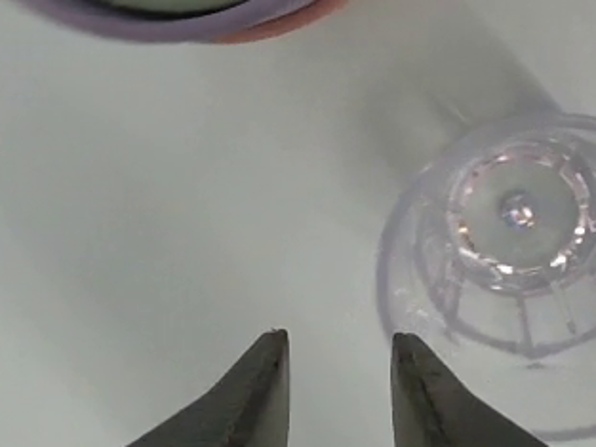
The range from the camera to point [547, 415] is 274 mm.
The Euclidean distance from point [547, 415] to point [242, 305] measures 124 mm.
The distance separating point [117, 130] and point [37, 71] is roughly 37 mm.
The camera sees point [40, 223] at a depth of 301 mm.
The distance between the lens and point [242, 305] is 290 mm.
